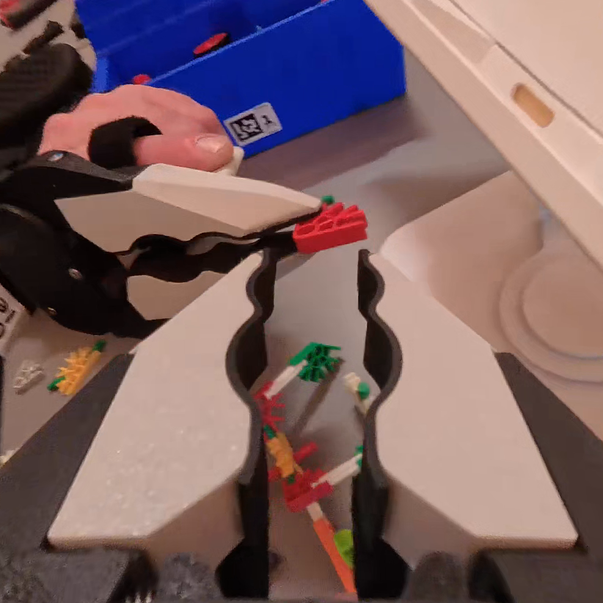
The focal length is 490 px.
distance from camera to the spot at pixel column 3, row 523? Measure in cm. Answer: Estimated at 6.5 cm.
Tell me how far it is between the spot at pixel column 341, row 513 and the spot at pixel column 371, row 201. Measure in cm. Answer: Around 21.9 cm.
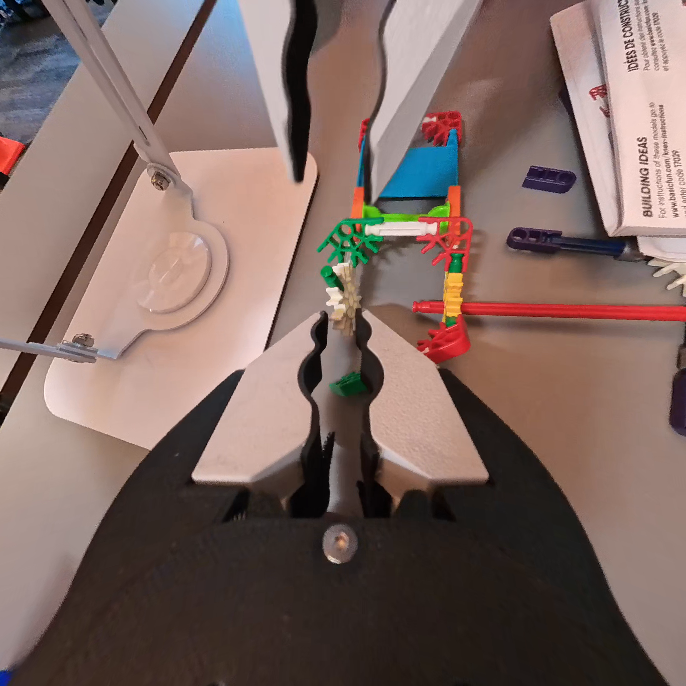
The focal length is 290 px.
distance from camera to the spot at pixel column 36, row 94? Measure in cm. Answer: Estimated at 231.2 cm.
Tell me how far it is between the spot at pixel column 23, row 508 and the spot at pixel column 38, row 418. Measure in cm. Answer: Around 5.8 cm.
